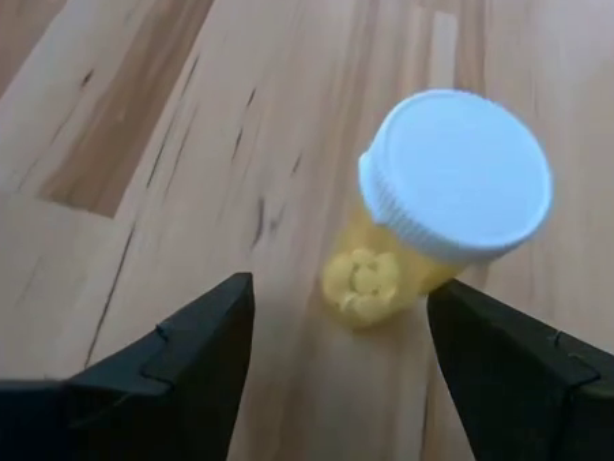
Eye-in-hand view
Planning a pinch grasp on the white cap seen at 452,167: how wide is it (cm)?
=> around 2.5 centimetres
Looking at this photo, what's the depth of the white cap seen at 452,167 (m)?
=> around 0.061 metres
